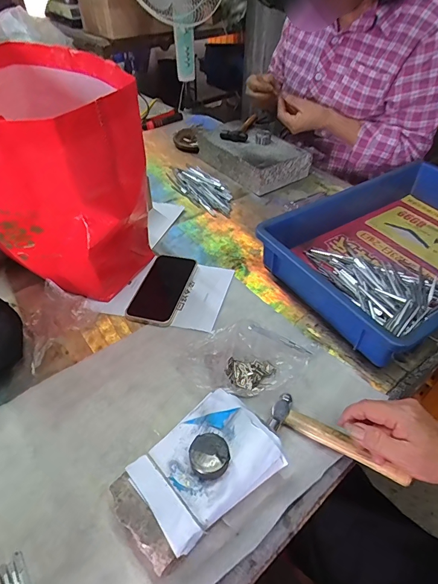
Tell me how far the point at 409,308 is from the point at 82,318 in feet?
1.528

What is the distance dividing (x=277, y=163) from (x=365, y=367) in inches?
18.14

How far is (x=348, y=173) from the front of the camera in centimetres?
90.9

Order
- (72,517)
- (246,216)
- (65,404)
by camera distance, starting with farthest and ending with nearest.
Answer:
(246,216) > (65,404) > (72,517)

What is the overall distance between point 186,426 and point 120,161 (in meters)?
0.334

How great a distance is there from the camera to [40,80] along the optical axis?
523mm

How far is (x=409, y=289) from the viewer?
0.549 m

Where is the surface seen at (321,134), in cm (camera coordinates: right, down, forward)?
(24.6, -37.6, 87.7)

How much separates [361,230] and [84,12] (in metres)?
1.304

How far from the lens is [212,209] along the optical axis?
742mm

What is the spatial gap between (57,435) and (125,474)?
0.116 meters

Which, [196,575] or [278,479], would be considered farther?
[278,479]

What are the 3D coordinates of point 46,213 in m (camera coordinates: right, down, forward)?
(-0.220, -0.100, 0.468)

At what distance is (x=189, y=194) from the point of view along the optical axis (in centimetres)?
77.6

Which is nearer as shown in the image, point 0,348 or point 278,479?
point 278,479

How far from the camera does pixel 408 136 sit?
731 mm

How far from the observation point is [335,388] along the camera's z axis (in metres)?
0.465

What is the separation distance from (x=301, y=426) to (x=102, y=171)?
381 millimetres

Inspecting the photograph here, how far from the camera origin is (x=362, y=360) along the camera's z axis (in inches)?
19.38

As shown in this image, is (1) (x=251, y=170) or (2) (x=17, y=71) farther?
(1) (x=251, y=170)

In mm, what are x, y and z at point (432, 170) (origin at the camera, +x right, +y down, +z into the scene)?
(392, -223, 672)

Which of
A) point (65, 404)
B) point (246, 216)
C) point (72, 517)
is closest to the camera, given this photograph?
point (72, 517)

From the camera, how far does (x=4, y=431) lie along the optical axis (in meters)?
0.428
